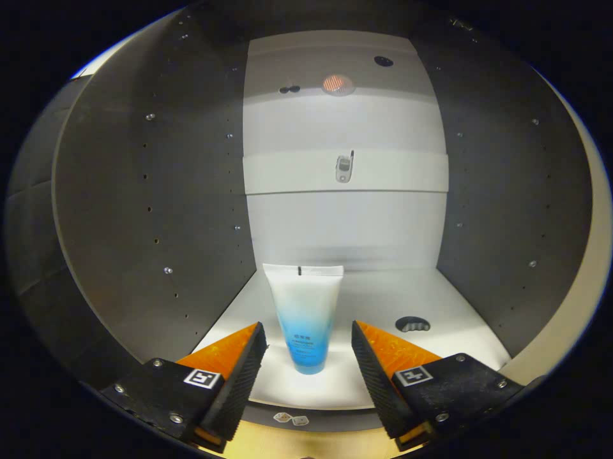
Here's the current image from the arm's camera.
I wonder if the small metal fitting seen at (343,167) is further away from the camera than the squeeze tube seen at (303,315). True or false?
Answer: true
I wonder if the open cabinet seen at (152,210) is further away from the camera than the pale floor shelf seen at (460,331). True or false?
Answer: false
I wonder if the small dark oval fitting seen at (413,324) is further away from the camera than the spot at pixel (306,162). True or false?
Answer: false
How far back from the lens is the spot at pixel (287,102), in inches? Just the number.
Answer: 11.4
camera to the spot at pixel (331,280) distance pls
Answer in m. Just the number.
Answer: 0.117
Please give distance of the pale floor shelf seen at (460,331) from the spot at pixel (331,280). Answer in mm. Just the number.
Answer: 208
